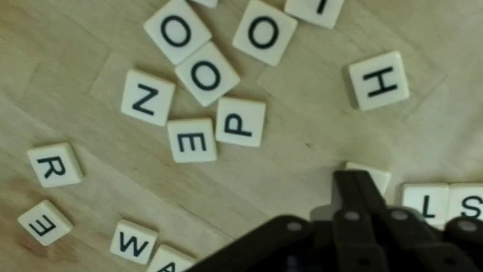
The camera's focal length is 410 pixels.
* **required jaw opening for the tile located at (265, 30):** 1.9 centimeters.
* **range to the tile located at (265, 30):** 14.9 centimeters.
